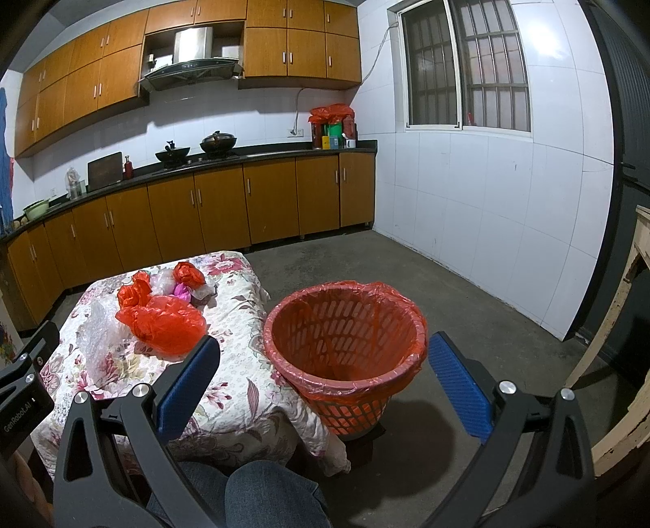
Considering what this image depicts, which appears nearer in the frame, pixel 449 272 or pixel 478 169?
pixel 478 169

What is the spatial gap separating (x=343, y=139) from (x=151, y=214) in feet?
5.869

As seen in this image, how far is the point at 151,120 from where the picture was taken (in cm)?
159.9

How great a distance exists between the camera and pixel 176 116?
1694 mm

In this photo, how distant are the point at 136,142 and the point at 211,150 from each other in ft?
2.813

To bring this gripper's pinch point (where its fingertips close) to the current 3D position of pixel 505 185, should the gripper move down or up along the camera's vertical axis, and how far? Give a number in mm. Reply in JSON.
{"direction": "up", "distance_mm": 470}

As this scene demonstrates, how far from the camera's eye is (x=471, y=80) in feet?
3.798

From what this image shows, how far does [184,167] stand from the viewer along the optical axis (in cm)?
154.0

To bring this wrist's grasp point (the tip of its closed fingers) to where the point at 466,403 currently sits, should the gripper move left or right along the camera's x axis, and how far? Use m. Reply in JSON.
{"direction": "right", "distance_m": 0.052}

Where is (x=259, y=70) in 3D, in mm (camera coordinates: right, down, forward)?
(-536, -1588, 1551)

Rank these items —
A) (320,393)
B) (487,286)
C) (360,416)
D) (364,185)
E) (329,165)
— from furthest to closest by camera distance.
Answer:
(364,185), (329,165), (487,286), (360,416), (320,393)

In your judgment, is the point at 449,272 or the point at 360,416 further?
the point at 449,272

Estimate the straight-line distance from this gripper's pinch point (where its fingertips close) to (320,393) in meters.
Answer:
0.220

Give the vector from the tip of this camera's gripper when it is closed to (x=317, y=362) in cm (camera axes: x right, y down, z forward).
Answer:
(-1.8, 19.1, 41.6)

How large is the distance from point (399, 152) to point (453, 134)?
55.1 centimetres

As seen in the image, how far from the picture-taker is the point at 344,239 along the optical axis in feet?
7.226

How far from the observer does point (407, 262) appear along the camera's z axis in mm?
1737

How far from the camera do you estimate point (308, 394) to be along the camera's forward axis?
0.309 metres

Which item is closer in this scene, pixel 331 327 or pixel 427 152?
pixel 331 327

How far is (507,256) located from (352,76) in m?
2.022

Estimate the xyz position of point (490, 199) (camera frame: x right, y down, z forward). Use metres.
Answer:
(0.962, -0.376, 1.193)

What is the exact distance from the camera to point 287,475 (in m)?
0.246

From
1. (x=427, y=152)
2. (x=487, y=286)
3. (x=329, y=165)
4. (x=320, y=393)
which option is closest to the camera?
(x=320, y=393)

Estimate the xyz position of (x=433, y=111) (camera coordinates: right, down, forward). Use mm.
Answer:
(853, -1201, 1567)

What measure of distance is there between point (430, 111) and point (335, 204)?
1151 mm

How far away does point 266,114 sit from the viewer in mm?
2046

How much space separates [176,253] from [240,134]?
1235 mm
